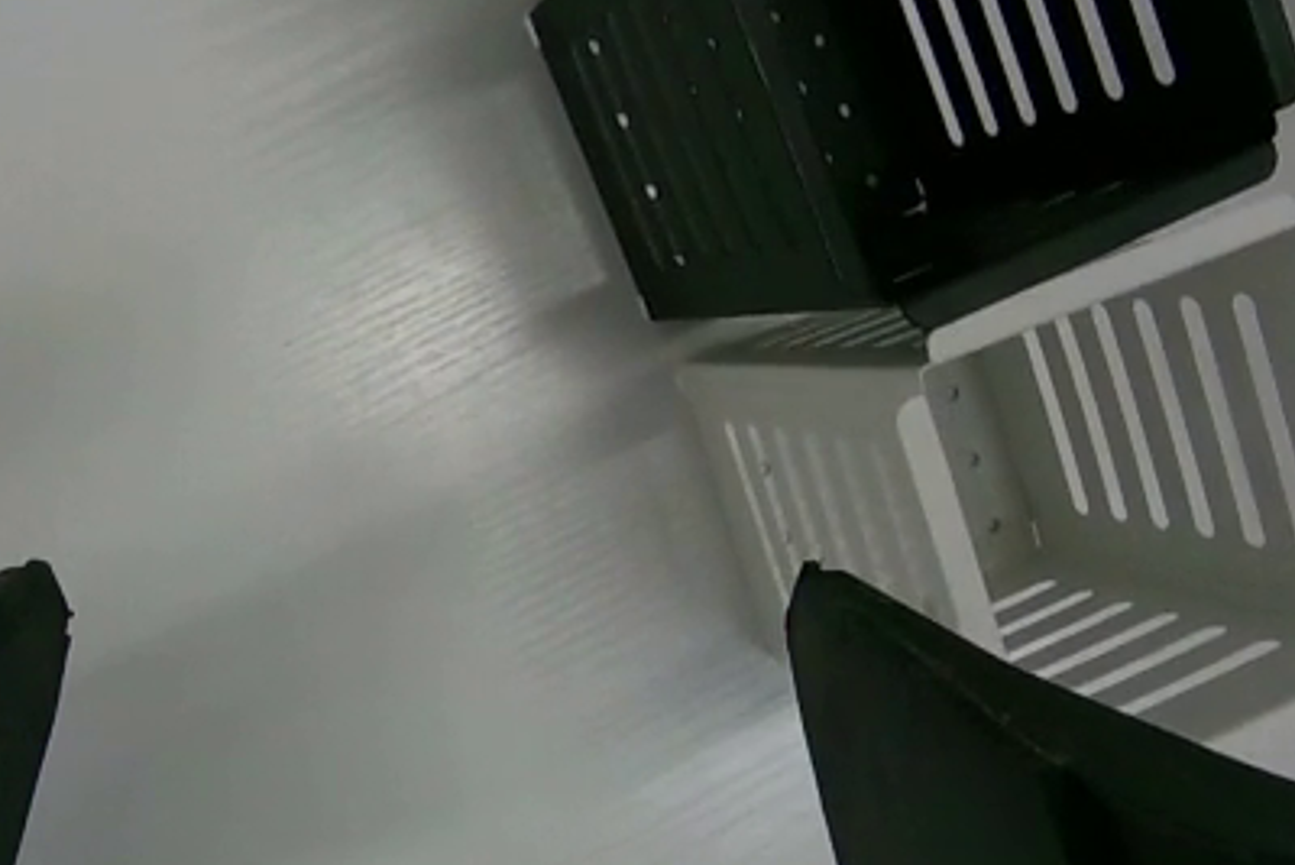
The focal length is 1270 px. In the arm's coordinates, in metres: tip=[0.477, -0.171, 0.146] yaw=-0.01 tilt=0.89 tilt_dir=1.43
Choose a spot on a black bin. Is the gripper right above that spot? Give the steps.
Black bin: at (914, 34)
Where the gripper would land: (345, 533)
Error right in the picture: about 0.122 m
Error up in the picture: about 0.108 m
Picture right, in the arm's axes = (cos(yaw), sin(yaw)) = (cos(-0.01), sin(-0.01)) = (1.000, -0.010)
Picture up, in the arm's axes = (-sin(yaw), cos(yaw)) = (0.010, 1.000)
Move = error right * picture right + error up * picture up = 0.122 * (1.000, -0.010) + 0.108 * (0.010, 1.000) = (0.123, 0.107) m
Goal = tip + move = (0.477, -0.171) + (0.123, 0.107) = (0.600, -0.064) m
Distance to move = sqrt(0.123^2 + 0.107^2) = 0.163 m
Lined up (within 0.02 m)? 0.163 >= 0.02, so no
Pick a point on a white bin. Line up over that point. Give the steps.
White bin: at (1137, 474)
Where the gripper would land: (345, 533)
Error right in the picture: about 0.164 m
Error up in the picture: about 0.013 m
Picture right, in the arm's axes = (cos(yaw), sin(yaw)) = (cos(-0.01), sin(-0.01)) = (1.000, -0.010)
Picture up, in the arm's axes = (-sin(yaw), cos(yaw)) = (0.010, 1.000)
Move = error right * picture right + error up * picture up = 0.164 * (1.000, -0.010) + 0.013 * (0.010, 1.000) = (0.164, 0.011) m
Goal = tip + move = (0.477, -0.171) + (0.164, 0.011) = (0.641, -0.160) m
Distance to move = sqrt(0.164^2 + 0.011^2) = 0.164 m
Lined up before the move (within 0.02 m)? 0.164 >= 0.02, so no
